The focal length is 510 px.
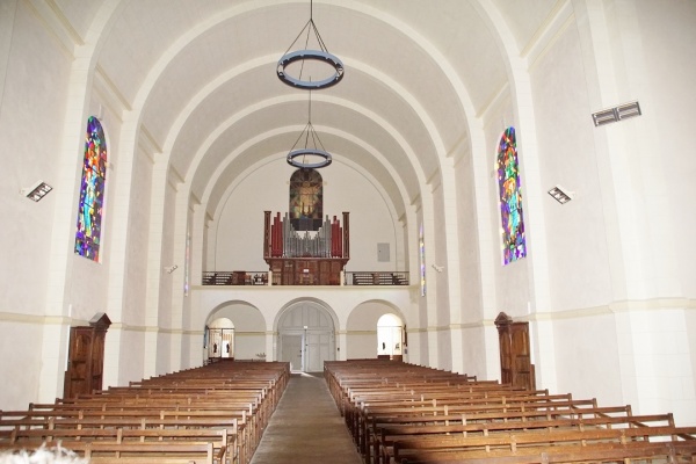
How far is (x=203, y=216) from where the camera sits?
21828 millimetres

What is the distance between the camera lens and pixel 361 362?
18.8m

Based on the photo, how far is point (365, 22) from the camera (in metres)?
14.5

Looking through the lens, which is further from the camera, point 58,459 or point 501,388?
point 501,388

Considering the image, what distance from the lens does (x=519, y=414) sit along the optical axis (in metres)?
6.27

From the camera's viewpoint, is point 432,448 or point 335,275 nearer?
point 432,448

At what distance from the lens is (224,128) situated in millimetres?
19281

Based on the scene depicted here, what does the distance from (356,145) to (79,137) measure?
47.3 ft

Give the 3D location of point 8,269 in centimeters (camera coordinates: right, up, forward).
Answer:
(-537, -60, 804)

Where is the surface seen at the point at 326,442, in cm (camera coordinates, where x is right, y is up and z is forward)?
(-35, -348, 838)

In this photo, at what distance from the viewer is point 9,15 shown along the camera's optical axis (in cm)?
770

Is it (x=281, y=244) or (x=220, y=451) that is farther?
(x=281, y=244)

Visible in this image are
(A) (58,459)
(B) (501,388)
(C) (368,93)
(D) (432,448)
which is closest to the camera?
(A) (58,459)

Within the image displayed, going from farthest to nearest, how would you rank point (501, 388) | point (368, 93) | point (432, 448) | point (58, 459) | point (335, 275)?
point (335, 275) > point (368, 93) > point (501, 388) > point (432, 448) > point (58, 459)

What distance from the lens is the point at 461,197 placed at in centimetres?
1589

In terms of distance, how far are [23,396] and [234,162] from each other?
51.7ft

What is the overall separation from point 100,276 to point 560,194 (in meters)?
10.3

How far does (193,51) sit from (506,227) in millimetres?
9803

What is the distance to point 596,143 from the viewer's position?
25.2 feet

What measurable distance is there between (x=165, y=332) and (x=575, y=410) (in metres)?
13.9

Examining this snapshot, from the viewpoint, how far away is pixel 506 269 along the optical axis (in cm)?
1241

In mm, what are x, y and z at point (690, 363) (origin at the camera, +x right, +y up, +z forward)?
(4541, -1744, 6723)

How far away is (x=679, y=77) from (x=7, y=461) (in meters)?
9.37
